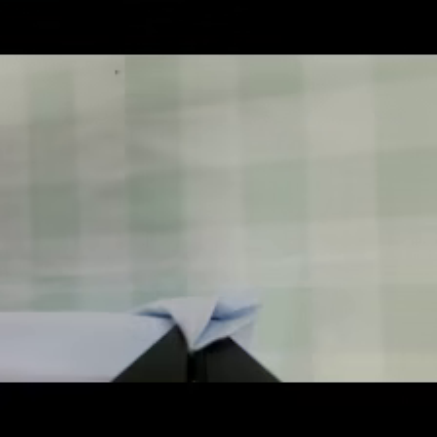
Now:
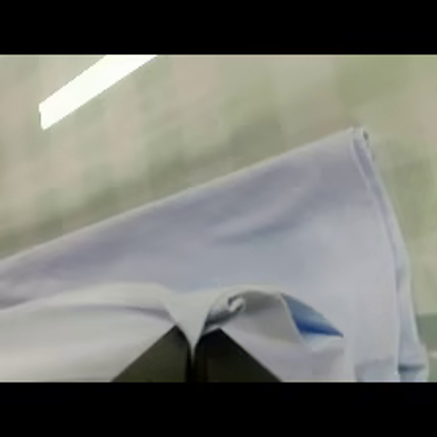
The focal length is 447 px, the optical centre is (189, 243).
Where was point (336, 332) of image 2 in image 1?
out of view
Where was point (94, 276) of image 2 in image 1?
out of view
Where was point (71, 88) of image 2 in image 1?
out of view
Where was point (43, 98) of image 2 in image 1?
out of view
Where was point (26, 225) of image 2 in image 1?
out of view
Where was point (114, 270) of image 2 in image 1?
out of view
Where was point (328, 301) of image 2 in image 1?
out of view
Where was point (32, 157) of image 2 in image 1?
out of view
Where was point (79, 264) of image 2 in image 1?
out of view
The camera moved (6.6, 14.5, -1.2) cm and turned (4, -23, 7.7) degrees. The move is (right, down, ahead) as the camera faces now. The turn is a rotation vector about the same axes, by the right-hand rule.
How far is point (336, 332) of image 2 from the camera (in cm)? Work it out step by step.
Match in image 1: out of view, so can't triangulate
Depth ~ 25.6 cm
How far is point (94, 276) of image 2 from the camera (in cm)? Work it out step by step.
Match in image 1: out of view, so can't triangulate
Depth ~ 36.8 cm
